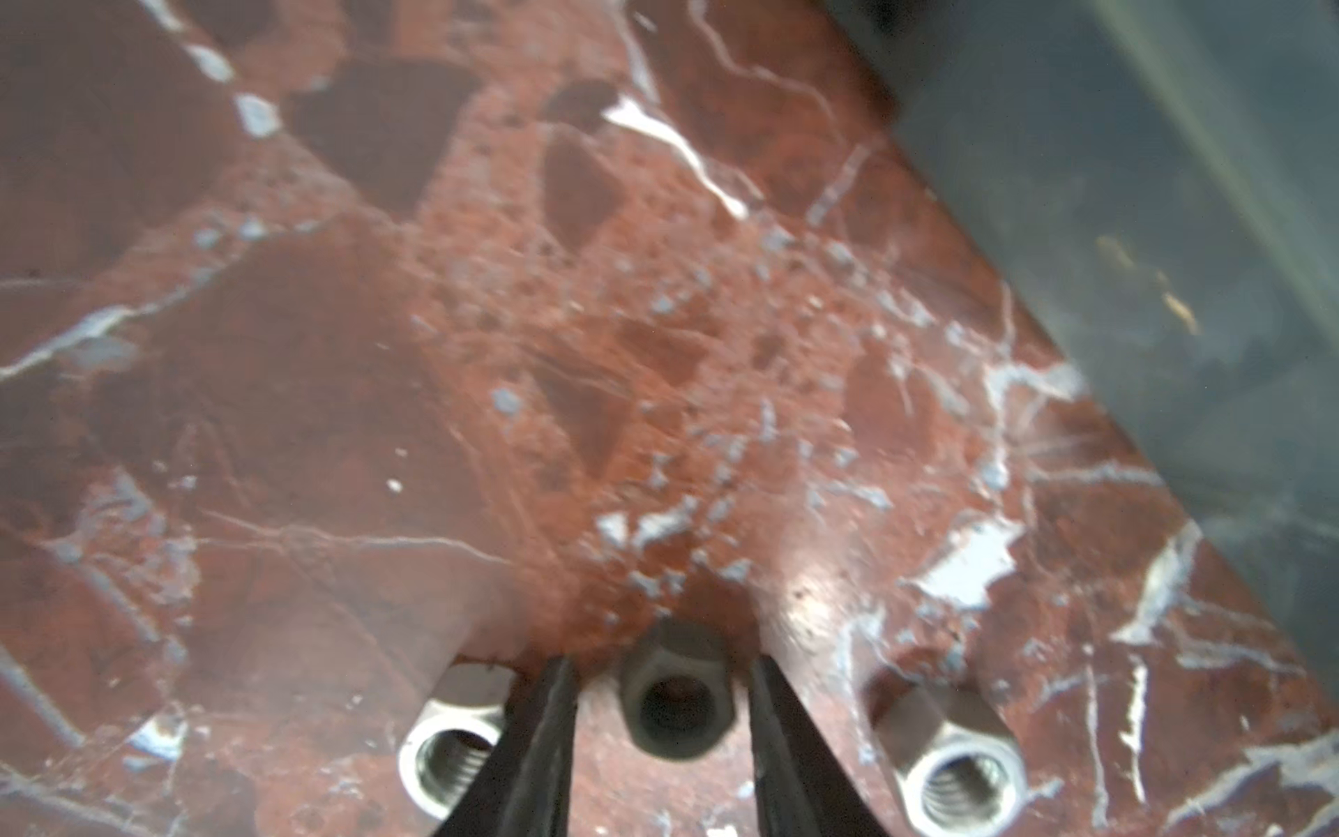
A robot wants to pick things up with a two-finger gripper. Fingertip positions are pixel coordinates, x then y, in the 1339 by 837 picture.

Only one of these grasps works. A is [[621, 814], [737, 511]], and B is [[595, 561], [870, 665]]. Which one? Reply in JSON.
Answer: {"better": "A", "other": "slips"}

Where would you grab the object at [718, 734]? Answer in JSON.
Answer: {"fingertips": [[568, 677], [787, 669]]}

